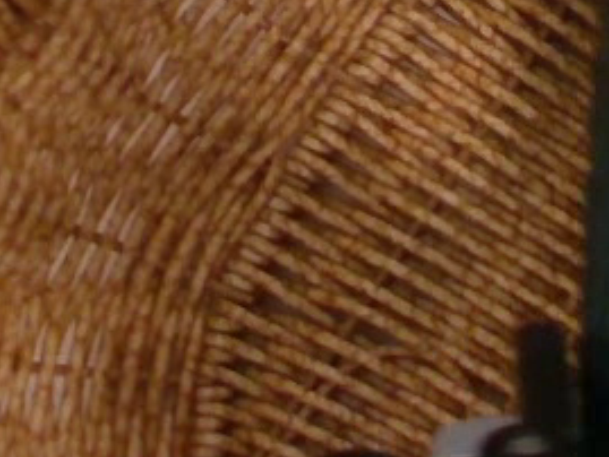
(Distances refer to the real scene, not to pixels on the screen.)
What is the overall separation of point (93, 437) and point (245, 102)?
0.066m

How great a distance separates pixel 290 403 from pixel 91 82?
0.068 metres

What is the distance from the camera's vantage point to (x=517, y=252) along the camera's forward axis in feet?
0.823

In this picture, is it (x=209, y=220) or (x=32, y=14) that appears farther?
(x=209, y=220)

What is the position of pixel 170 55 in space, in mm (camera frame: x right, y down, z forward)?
(-23, -30, 245)

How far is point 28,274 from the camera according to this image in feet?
0.786

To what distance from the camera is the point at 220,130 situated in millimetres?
254

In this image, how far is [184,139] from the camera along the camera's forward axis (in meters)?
0.252

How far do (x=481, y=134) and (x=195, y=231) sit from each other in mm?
56

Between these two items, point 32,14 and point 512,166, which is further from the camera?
point 512,166

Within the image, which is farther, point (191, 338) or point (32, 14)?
point (191, 338)

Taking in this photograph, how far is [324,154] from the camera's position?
0.257 meters

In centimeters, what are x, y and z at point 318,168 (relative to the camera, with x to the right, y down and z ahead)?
(0.3, -1.1, 25.6)

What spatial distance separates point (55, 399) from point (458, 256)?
3.00 inches

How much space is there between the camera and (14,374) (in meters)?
0.243

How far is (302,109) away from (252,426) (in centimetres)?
5.9

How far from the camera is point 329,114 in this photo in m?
0.257

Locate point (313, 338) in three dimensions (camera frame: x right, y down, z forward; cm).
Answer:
(0.2, 2.0, 25.4)

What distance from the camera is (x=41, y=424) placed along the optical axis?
0.246m

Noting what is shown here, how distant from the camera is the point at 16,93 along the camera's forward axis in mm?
223

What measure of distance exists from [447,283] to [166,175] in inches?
2.16
